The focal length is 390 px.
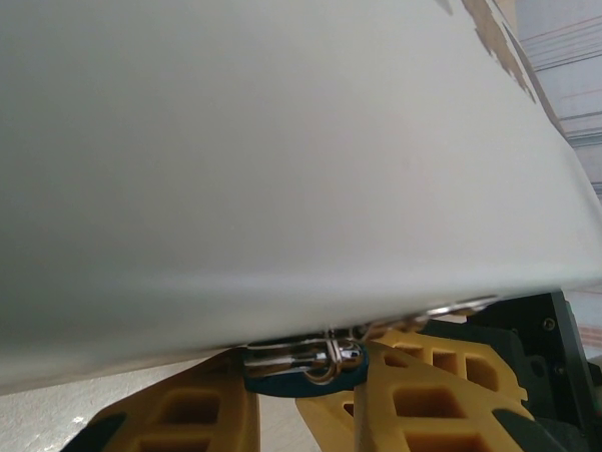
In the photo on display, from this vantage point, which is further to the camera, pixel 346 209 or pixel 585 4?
pixel 585 4

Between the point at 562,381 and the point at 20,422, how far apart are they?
179 millimetres

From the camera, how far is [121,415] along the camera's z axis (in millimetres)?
64

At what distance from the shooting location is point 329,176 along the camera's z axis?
0.226ft

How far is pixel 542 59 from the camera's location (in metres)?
0.544

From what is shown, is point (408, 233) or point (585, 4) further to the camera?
point (585, 4)

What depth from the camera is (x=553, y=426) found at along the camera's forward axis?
4.53 inches

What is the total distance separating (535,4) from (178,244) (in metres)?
0.666

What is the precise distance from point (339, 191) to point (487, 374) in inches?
3.13

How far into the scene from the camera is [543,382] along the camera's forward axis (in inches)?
4.78

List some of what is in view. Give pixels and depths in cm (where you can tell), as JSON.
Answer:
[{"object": "white box", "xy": [285, 164]}, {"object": "metal latch", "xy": [307, 358], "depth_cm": 7.3}, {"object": "padlock", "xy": [307, 382], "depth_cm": 7.4}]

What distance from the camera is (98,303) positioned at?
0.157ft

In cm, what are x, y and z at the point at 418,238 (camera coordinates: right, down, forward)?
(2.4, 0.2, 7.9)

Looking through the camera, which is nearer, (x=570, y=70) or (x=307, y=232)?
(x=307, y=232)

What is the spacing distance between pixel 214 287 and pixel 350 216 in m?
0.027

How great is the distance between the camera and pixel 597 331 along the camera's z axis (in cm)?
57.6

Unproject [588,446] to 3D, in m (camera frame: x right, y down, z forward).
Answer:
(0.087, 0.067, 0.119)

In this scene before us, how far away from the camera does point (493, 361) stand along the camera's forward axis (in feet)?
0.368
